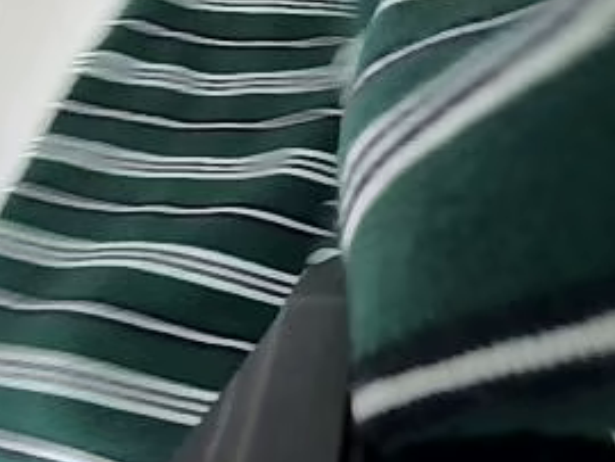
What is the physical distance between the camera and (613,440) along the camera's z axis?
0.06 m

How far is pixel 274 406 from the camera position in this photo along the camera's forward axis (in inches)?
2.36

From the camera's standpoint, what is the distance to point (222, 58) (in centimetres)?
26.4

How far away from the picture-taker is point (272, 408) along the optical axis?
2.35 inches

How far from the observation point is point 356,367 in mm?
61

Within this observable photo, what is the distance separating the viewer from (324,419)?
0.190ft
